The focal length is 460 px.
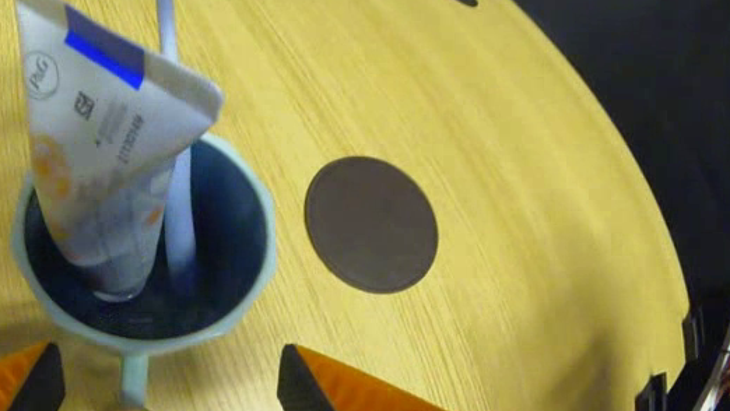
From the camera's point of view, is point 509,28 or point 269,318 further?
point 509,28

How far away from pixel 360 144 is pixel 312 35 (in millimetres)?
128

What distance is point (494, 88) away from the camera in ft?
1.55

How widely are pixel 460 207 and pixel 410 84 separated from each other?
135 millimetres

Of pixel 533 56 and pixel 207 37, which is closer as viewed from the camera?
pixel 207 37

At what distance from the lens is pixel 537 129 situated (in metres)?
0.47

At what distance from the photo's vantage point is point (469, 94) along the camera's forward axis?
0.44 metres

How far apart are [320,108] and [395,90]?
9.1 cm

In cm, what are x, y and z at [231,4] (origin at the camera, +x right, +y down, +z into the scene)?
(-10.2, -19.6, 33.8)

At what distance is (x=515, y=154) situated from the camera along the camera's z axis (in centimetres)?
42.5

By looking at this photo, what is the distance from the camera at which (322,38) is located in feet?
1.22

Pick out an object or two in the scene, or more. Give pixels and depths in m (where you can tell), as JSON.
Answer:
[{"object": "pale green cup", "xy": [146, 308]}, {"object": "white toothpaste tube", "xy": [105, 143]}, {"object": "white toothbrush", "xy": [164, 2]}, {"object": "dark round coaster", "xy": [369, 224], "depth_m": 0.296}]

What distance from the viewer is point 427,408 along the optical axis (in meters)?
0.12

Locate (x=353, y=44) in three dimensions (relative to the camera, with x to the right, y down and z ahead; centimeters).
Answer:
(-0.2, -16.3, 38.8)

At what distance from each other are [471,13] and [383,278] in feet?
1.49

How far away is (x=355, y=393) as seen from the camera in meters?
0.12

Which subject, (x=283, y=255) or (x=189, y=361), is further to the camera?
(x=283, y=255)

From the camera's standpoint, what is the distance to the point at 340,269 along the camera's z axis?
0.27 m
